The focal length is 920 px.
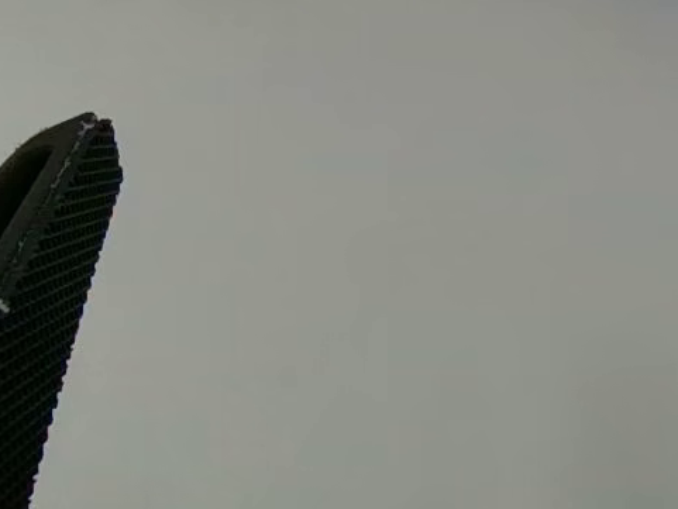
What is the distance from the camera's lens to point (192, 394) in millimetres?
269

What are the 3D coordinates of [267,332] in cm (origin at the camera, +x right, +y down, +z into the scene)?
(-2.1, 2.3, 28.5)

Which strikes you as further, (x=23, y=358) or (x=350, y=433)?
(x=350, y=433)

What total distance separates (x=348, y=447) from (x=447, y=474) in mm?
27

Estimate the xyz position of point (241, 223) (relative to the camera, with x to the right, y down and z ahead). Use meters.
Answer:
(-0.033, -0.011, 0.322)

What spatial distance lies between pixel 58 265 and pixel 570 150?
0.265 metres

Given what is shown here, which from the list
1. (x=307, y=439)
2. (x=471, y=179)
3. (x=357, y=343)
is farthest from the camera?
(x=471, y=179)

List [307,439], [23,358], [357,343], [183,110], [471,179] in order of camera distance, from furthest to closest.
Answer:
[183,110]
[471,179]
[357,343]
[307,439]
[23,358]

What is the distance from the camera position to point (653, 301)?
0.928 ft

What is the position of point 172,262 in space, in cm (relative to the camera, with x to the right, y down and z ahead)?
(-5.5, 0.2, 31.0)

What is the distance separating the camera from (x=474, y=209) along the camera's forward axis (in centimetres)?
31.9

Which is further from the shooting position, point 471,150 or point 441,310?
point 471,150

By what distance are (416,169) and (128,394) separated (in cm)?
13.1

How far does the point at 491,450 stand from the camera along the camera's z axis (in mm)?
249

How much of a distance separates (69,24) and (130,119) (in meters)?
0.092

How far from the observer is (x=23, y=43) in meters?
0.422

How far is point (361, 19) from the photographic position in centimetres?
42.2

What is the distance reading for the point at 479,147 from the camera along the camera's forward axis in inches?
13.60

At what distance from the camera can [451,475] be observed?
0.800 ft

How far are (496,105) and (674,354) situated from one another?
0.137 meters

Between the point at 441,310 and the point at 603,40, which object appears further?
the point at 603,40

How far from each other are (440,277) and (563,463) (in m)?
0.076

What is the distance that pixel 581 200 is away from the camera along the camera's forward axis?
320mm
